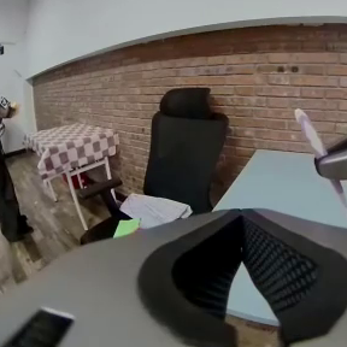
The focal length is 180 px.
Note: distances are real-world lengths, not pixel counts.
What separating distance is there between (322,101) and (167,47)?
0.956 metres

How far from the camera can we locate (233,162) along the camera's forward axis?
1.009m

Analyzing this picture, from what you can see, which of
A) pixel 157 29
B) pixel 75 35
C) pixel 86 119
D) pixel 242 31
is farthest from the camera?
pixel 86 119

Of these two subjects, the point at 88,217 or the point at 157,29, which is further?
the point at 88,217

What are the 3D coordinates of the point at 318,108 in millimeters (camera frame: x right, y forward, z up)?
(657, 618, 270)

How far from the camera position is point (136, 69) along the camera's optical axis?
3.904ft

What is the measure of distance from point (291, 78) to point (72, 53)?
71.77 inches

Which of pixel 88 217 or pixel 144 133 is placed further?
pixel 88 217

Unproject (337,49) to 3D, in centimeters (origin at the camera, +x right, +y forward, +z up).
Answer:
(69.8, 44.8, 51.4)

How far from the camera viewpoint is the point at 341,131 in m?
0.591

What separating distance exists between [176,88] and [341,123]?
0.901 m

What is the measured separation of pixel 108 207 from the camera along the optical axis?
1.019 m

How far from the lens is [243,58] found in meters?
0.735

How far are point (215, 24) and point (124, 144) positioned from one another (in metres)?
1.154

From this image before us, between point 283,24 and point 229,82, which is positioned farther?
point 229,82

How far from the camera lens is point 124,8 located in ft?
2.982

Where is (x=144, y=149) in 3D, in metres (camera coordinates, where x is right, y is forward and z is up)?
(-0.226, 1.421, 0.172)

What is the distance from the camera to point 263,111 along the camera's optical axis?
78.9cm

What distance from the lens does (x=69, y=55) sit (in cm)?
148.7

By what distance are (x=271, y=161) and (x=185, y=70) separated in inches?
28.10

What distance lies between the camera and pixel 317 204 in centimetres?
45.4

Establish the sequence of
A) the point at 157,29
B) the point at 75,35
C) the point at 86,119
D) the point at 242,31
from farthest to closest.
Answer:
the point at 86,119, the point at 75,35, the point at 157,29, the point at 242,31

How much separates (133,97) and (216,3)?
34.75 inches
